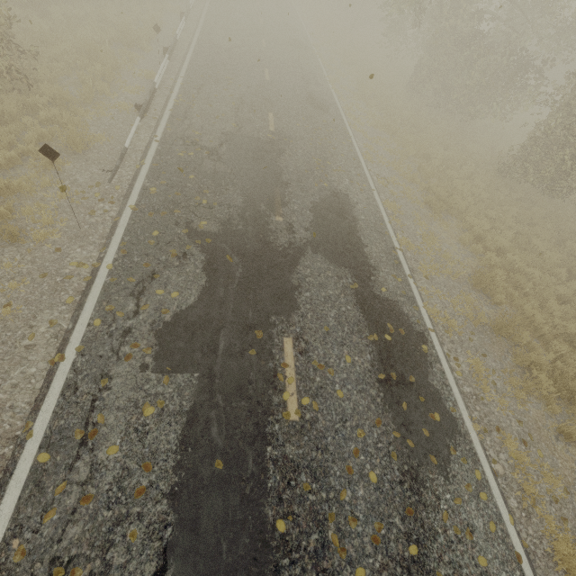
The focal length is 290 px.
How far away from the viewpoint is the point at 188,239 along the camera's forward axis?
21.7 feet

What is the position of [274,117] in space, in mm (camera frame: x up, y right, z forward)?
(6745, -552, 11391)

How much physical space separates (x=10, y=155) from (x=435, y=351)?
35.7ft

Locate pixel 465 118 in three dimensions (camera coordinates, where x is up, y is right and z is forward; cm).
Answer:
(962, 1008, 1633)

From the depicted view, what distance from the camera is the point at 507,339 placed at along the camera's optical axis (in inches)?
300

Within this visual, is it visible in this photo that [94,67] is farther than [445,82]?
No

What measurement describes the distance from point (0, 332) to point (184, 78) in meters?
11.6

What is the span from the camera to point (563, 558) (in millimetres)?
4719

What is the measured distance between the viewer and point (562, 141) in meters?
11.4

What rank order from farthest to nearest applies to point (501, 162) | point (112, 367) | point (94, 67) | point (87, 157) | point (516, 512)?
point (501, 162) > point (94, 67) > point (87, 157) > point (516, 512) > point (112, 367)

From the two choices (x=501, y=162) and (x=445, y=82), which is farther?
(x=445, y=82)

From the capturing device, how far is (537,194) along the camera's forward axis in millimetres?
13477

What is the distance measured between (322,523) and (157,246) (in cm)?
585

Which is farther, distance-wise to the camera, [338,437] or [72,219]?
[72,219]

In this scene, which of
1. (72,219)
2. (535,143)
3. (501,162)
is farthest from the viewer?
(501,162)

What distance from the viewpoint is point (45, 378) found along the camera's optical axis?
446 centimetres

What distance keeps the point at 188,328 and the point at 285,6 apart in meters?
32.3

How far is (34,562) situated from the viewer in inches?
128

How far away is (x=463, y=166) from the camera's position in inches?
527

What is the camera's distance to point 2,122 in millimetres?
7824

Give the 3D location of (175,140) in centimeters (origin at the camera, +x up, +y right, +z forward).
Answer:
(454, -348, 888)

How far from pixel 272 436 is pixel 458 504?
3.27m
